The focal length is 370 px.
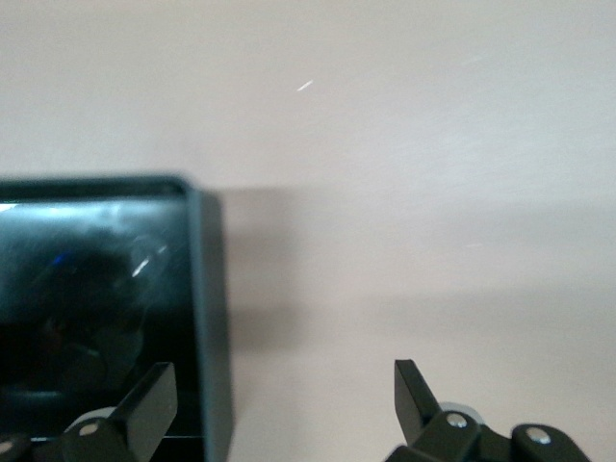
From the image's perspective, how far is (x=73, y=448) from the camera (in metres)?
0.095

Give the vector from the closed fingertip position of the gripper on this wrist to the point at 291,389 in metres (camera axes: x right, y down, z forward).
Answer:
(-0.006, 0.078, 0.161)

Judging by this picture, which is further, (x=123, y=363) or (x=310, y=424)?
(x=310, y=424)

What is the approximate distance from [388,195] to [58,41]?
295mm

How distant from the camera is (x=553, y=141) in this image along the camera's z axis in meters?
0.302

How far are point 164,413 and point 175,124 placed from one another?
0.235 m

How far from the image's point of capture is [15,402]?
30.7cm

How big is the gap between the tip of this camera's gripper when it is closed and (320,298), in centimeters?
15.5

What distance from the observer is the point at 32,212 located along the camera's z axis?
29.4cm

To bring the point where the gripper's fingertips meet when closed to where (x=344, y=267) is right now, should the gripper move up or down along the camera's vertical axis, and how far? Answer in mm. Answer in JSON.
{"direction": "up", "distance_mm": 31}

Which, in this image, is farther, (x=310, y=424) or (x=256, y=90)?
(x=310, y=424)

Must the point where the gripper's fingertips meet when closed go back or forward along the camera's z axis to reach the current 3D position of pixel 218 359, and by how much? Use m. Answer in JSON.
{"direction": "forward", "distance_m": 0.114}

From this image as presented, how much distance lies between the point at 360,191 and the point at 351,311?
10.2cm

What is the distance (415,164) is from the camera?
1.002 feet

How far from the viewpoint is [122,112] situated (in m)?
0.300

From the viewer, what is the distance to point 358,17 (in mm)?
294

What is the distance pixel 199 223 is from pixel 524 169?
0.260 m

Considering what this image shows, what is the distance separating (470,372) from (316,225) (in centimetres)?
18.5

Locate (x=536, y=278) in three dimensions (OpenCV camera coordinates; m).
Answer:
(0.192, 0.039, 0.313)

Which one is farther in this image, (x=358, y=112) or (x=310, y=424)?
(x=310, y=424)

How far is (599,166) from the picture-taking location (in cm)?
30.4

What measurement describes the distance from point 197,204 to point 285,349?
6.05 inches

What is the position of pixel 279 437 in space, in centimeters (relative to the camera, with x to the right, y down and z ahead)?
(-2.7, 18.3, 32.9)

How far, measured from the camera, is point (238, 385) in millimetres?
323

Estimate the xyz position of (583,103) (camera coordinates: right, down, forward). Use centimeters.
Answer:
(22.2, -10.5, 29.9)
